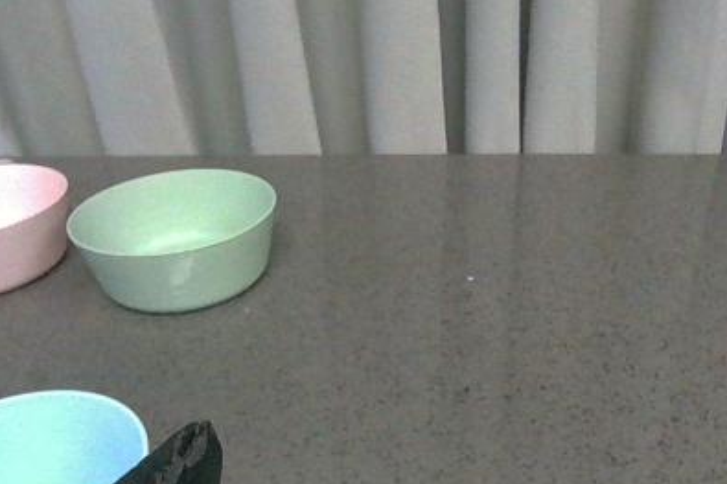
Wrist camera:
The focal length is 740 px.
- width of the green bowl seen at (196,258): 10.7 cm.
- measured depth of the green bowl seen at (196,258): 38.3 cm.
